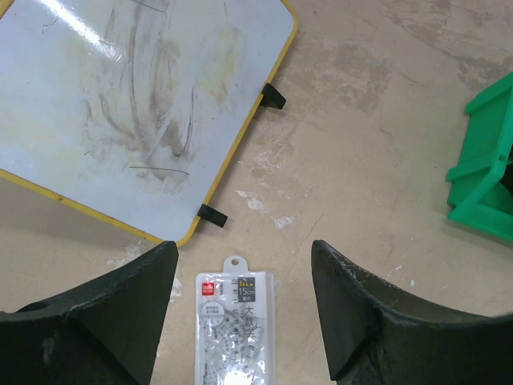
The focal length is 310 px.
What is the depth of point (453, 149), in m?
0.37
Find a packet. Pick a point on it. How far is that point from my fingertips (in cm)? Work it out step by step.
Where the fingertips would meet: pixel (243, 247), depth ≈ 14.8 cm
Packet: pixel (236, 322), depth ≈ 31.8 cm
Forward = object depth - fingertip depth = 31.8 - 14.8 = 17.0 cm
Right of the fingertips ≈ -1.6 cm
Down from the fingertips ≈ 10.5 cm
Total distance = sqrt(forward^2 + right^2 + down^2) = sqrt(17.0^2 + (-1.6)^2 + 10.5^2) = 20.0 cm
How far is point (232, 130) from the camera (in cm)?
32.6
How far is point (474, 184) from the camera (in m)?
0.31
